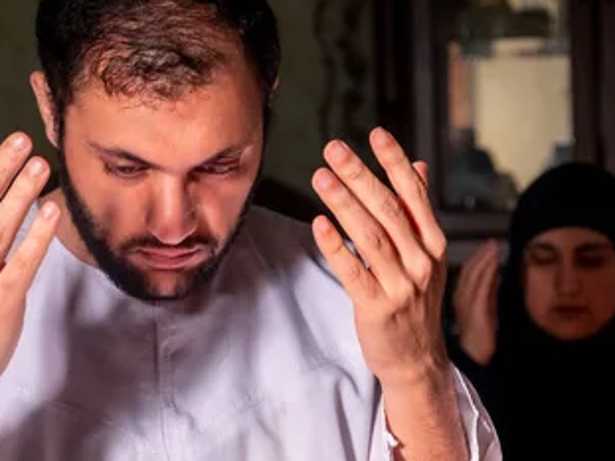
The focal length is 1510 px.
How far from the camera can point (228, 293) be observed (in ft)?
4.38

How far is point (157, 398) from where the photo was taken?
1267 millimetres

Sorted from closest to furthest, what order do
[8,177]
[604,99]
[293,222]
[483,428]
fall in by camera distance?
[8,177], [483,428], [293,222], [604,99]

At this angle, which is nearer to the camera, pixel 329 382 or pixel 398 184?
pixel 398 184

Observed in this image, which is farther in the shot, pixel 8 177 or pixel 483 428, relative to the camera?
pixel 483 428

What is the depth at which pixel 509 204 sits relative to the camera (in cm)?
321

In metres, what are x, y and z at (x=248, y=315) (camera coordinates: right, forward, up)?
(-0.05, 1.33, -0.08)

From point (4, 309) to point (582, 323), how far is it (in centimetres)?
138

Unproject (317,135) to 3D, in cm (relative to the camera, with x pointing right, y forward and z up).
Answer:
(2, 348, 22)

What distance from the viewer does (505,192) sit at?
127 inches

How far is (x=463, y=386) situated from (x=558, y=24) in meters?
2.15

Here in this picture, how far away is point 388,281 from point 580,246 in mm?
1271

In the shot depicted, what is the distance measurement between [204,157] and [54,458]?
29 centimetres

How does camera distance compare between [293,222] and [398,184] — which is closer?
[398,184]

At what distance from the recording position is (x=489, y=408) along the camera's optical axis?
7.20 feet

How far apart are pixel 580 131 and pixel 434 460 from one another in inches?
82.7

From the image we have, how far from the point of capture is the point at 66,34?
3.91 ft

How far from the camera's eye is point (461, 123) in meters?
3.24

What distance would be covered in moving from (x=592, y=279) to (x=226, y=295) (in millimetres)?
1078

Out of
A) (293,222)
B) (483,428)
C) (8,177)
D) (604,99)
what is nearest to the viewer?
(8,177)

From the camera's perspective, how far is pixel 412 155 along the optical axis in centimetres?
317

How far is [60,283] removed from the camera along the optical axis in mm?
1291

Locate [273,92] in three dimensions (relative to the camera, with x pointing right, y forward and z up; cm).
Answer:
(-3, 127, 12)
